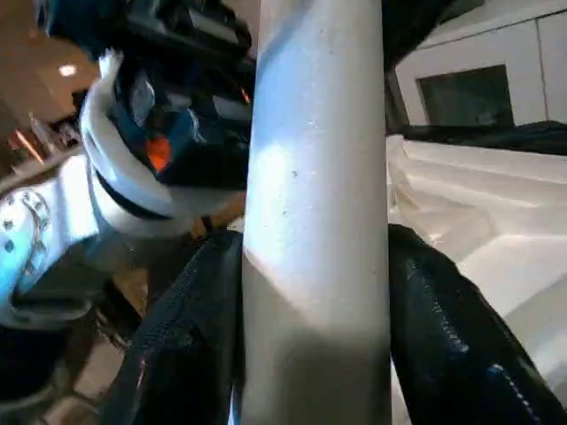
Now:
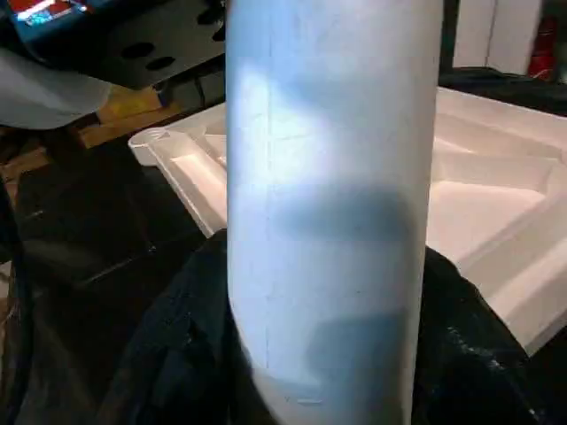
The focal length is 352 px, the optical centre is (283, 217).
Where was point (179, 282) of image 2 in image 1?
on the gripper
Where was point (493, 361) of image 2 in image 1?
on the gripper
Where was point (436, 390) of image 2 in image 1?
on the gripper
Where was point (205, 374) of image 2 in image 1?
on the gripper
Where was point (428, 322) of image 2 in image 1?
on the gripper
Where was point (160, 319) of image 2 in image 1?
on the gripper
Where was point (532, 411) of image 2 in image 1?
on the gripper
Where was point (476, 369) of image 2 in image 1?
on the gripper
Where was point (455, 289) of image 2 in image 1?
on the gripper
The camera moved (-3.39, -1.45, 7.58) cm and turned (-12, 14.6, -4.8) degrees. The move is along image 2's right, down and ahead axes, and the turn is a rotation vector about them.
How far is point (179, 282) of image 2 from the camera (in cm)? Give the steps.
Same point in image 1: it moves with the camera, so can't triangulate
Estimated depth: about 7.2 cm
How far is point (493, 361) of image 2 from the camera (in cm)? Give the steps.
Same point in image 1: it moves with the camera, so can't triangulate
Estimated depth: about 6.0 cm
